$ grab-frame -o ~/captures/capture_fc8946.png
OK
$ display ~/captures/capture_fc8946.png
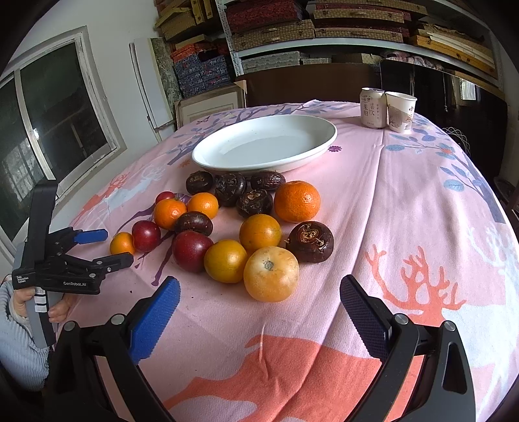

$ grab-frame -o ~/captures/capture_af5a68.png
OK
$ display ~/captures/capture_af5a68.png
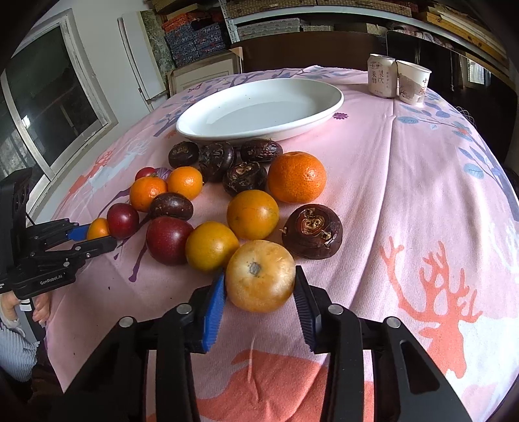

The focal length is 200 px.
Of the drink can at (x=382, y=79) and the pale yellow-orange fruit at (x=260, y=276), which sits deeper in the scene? The drink can.
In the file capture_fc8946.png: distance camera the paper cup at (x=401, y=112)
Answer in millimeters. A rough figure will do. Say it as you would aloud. Two hundred eighty-nine millimetres.
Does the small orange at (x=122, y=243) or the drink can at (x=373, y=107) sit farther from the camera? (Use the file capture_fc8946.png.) The drink can.
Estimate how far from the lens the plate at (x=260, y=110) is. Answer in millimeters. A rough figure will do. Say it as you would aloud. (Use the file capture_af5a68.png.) Two hundred ninety-four millimetres.
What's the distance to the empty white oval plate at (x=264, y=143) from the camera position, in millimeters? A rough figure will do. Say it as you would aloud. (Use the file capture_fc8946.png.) Three hundred sixty-seven millimetres.
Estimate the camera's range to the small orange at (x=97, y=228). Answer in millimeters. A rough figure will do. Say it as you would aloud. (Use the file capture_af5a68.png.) One hundred sixty-six millimetres.
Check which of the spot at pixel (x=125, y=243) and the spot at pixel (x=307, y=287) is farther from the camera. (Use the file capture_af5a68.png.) The spot at pixel (x=125, y=243).
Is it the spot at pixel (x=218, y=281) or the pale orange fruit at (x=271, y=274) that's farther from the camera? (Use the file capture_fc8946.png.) The spot at pixel (x=218, y=281).
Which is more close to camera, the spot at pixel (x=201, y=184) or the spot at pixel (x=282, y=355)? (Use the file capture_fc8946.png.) The spot at pixel (x=282, y=355).
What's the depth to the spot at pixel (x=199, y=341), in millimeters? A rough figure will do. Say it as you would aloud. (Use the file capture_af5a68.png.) Sixty-two millimetres.
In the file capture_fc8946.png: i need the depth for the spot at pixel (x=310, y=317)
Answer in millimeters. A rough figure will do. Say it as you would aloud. One hundred thirty-one millimetres.
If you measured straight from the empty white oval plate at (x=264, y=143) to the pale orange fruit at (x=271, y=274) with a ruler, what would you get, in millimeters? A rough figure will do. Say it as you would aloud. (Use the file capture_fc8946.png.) Three hundred millimetres.
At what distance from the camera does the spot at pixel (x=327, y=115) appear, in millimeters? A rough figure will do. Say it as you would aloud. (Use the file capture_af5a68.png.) One hundred ninety-two millimetres.
